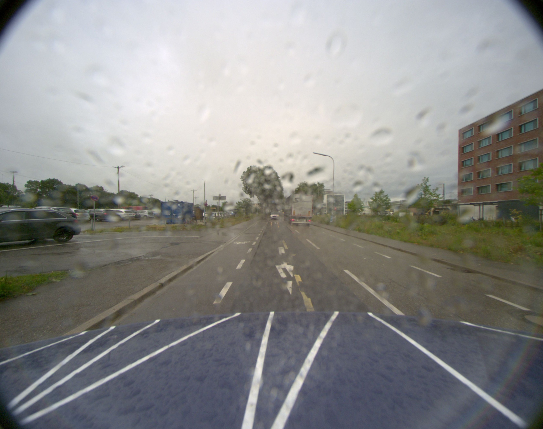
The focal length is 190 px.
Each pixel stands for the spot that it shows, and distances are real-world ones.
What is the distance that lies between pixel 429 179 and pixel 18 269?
95.4 feet

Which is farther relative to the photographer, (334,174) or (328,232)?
(334,174)

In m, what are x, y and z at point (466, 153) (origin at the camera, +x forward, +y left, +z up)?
(39.99, -40.68, 13.19)

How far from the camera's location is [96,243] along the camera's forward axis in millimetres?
9249

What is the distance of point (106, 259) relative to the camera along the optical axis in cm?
646

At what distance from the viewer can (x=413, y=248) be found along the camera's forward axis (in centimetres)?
1017

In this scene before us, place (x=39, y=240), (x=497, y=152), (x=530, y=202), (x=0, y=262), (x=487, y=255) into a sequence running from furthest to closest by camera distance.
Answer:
(x=497, y=152) → (x=530, y=202) → (x=39, y=240) → (x=487, y=255) → (x=0, y=262)

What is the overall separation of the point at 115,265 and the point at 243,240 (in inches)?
265

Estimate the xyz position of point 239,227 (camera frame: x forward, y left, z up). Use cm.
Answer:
(2125, 370, -117)

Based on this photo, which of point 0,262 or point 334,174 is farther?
point 334,174

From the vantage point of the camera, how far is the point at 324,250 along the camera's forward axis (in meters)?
8.31

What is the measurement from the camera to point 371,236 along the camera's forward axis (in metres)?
14.3

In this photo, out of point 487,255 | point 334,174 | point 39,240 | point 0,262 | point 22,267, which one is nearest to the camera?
point 22,267

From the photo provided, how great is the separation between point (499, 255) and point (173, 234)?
1618 cm

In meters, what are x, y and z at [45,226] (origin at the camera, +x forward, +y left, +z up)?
(7.83, 9.33, -0.41)

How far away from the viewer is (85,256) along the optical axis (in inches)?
268

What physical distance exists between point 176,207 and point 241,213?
2497 centimetres

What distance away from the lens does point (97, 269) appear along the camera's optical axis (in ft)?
17.8

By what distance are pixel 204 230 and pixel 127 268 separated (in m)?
11.9

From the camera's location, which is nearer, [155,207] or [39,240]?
[39,240]

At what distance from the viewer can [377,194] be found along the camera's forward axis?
30.3 meters

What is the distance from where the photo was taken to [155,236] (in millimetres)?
12040

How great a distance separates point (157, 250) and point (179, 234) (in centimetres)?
576
